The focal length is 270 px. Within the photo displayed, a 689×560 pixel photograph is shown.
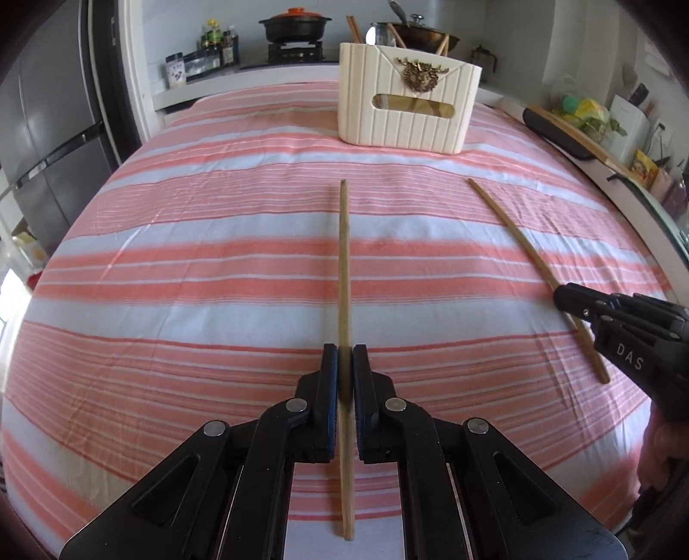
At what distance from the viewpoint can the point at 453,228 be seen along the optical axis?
7.58 inches

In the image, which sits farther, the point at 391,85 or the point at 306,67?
the point at 306,67

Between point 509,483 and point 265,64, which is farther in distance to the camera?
point 265,64

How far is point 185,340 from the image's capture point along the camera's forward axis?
5.00 inches

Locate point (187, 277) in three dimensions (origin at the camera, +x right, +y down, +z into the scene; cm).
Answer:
(-10.1, -0.5, 15.3)

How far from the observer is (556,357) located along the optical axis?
0.125 metres

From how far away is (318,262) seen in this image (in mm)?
166

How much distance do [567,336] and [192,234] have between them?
11.27 inches

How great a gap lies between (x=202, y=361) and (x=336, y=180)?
0.599 ft

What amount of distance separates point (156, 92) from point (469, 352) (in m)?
0.911

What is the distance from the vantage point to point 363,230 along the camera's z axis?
0.186 m

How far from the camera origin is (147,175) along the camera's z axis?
243 mm

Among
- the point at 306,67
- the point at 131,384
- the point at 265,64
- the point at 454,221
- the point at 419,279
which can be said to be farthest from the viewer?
the point at 265,64

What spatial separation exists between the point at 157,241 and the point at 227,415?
0.492 feet

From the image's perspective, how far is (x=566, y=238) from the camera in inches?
8.07

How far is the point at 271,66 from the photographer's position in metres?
0.523

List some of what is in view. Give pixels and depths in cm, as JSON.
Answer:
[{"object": "cream utensil caddy", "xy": [407, 110], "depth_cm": 24.4}]

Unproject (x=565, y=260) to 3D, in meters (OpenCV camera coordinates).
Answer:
(0.209, -0.023, 0.183)
